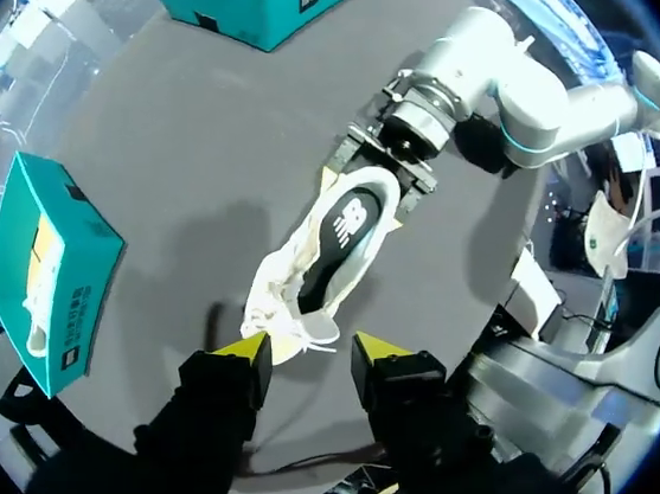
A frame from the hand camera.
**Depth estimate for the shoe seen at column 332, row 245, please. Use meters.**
Approx. 0.313 m.

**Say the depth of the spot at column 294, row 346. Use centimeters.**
Approx. 29.4 cm.

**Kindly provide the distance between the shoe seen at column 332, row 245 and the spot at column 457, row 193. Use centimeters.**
Approx. 23.9 cm.

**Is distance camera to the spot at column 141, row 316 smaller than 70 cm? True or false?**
True.

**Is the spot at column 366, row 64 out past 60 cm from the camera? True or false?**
False.

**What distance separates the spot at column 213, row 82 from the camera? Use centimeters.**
Approx. 31.6 cm.

